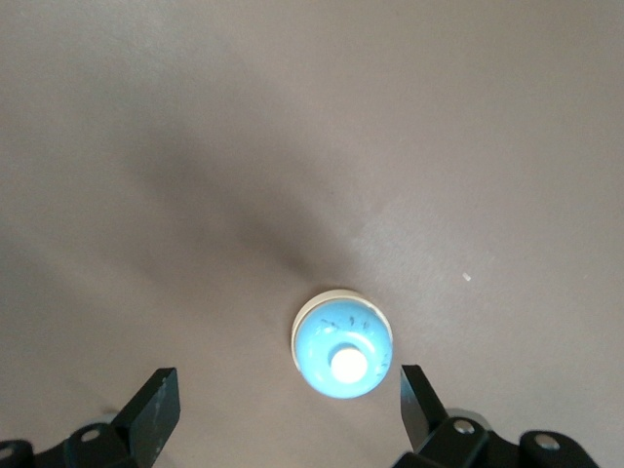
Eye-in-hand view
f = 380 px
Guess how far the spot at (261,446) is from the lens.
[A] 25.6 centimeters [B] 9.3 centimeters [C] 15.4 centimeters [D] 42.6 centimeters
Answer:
A
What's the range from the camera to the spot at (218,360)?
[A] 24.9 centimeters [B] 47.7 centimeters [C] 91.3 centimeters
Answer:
A
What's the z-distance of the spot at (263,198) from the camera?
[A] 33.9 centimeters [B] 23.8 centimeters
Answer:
B
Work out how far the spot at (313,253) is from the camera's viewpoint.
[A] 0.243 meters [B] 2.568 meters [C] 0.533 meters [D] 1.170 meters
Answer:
A
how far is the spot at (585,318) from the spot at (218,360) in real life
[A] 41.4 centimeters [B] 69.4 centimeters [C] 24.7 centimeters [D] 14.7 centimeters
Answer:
C
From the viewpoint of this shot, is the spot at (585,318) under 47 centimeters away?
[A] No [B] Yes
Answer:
B
